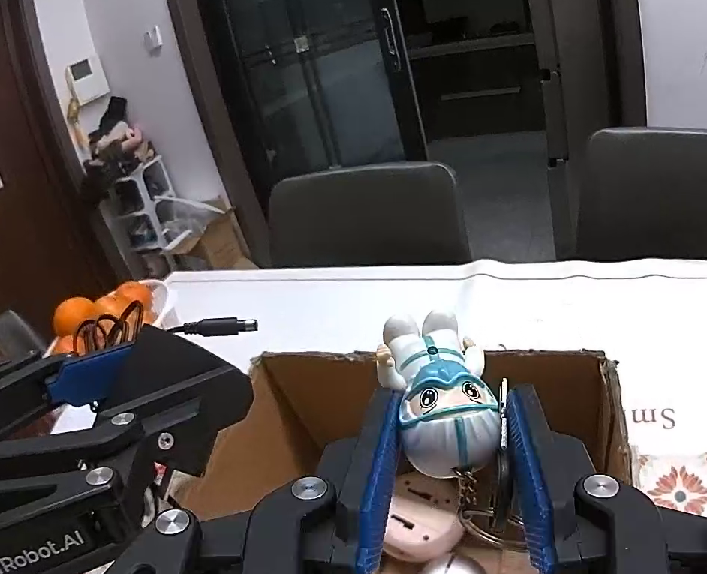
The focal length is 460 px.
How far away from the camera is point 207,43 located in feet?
5.162

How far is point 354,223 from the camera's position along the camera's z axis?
2.454ft

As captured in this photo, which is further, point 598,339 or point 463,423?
point 598,339

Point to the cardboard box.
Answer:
[603, 433]

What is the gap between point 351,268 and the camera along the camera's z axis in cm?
70.3

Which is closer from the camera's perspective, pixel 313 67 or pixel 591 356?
pixel 591 356

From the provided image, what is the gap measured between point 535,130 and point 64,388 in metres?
3.347

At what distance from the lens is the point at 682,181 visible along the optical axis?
567mm

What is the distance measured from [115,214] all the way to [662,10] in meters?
2.172

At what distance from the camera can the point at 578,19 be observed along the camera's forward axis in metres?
1.144

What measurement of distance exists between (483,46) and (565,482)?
322.8 centimetres

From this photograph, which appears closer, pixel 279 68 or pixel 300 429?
pixel 300 429

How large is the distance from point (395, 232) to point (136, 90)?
1.653 metres

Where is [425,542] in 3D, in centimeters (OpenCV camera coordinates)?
(3.8, 16.0, 25.6)

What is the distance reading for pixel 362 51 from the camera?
1.404 meters

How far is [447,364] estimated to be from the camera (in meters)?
0.112

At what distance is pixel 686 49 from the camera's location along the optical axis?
2.882 ft

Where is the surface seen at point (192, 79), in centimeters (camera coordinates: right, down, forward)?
(-66.0, -78.5, 159.8)
